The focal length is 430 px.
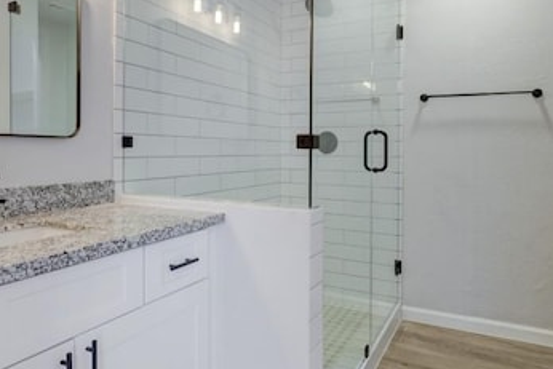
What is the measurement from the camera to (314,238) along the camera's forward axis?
1507mm

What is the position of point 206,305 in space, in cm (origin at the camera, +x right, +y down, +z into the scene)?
(-26, 43, 158)

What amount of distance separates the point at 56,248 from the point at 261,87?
193cm

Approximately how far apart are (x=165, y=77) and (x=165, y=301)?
1210mm

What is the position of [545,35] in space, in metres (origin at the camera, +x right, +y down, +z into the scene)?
(1.55, -0.87, 2.50)

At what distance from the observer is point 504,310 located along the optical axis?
8.99 ft

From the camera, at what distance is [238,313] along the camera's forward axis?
5.25ft

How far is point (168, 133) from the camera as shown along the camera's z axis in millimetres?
2151

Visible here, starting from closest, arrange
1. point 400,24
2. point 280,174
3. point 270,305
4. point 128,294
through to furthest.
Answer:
1. point 128,294
2. point 270,305
3. point 280,174
4. point 400,24

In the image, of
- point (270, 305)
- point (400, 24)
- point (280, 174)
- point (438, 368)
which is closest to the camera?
point (270, 305)

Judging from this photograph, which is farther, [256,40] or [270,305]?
[256,40]

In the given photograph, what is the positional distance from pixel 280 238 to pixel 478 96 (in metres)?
1.84

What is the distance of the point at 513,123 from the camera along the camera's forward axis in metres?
2.62

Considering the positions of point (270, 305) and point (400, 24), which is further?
point (400, 24)

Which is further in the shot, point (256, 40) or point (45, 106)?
point (256, 40)

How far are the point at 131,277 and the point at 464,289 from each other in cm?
227

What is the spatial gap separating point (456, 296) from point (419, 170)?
82cm

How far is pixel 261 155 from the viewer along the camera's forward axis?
2.52m

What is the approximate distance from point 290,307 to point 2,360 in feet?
2.83

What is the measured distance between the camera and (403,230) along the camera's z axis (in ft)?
9.76

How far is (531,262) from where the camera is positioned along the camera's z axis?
2643 mm

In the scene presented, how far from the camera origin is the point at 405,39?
9.36 feet

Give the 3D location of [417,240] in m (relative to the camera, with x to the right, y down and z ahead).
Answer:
(0.92, 0.35, 2.94)
